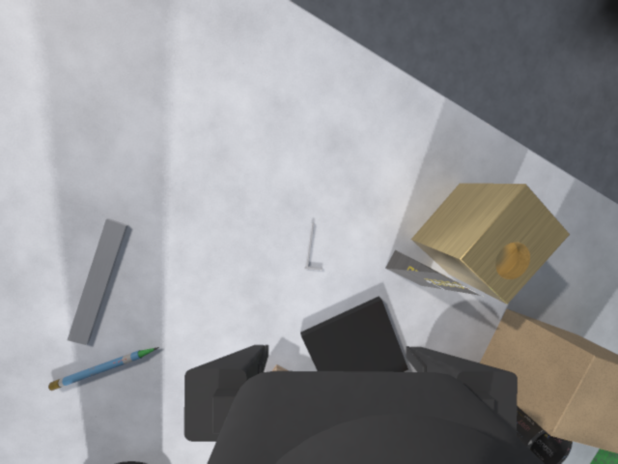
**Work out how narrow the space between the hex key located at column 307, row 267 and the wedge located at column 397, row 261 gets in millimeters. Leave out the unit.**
67

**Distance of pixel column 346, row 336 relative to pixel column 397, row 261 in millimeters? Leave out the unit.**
94

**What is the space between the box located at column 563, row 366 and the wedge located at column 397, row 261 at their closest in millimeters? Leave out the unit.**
111

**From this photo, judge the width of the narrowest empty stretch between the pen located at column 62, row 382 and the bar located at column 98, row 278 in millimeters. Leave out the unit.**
23

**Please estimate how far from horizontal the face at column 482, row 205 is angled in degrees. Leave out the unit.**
90

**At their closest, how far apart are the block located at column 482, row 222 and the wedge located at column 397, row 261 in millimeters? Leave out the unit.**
8

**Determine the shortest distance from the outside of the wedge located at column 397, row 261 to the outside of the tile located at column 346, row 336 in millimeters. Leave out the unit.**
29

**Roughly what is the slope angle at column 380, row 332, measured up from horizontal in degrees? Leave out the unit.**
0

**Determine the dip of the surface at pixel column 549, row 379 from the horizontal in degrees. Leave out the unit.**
90

